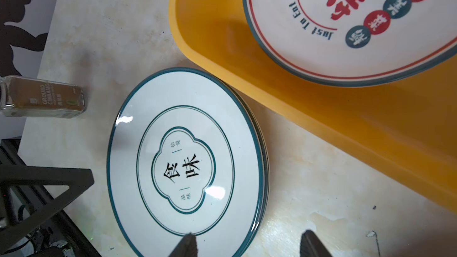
Should the camera swing right or left to bring the yellow-orange plastic bin at <455, 130> toward the centre of the view?

right

Where should a robot be, right or left of the yellow-orange plastic bin at <455, 130>, to pull it away from the side edge of the picture it's nearest?

left

